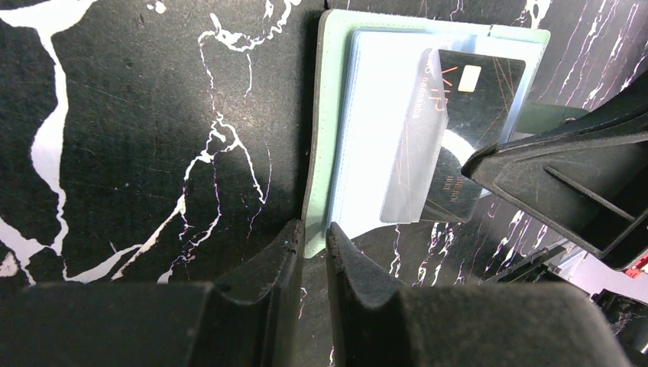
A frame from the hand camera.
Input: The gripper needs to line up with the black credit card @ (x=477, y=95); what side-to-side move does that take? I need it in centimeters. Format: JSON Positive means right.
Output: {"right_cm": 7.5}
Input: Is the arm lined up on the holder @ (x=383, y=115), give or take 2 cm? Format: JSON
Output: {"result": false}
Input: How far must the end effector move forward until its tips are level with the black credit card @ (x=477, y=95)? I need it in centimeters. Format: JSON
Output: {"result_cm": 4.6}
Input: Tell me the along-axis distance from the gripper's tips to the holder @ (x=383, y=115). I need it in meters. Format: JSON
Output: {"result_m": 0.027}
